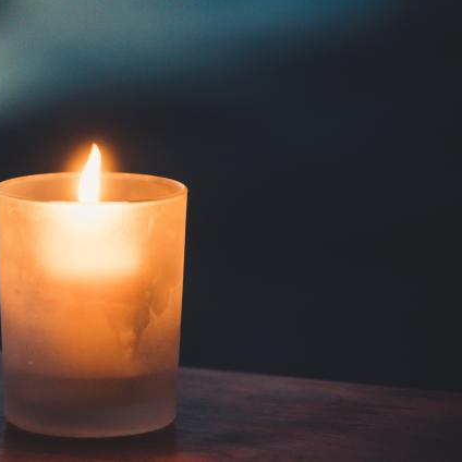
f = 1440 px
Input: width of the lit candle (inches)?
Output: 2.0
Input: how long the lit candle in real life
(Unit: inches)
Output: 3.3
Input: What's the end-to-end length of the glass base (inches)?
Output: 1.9
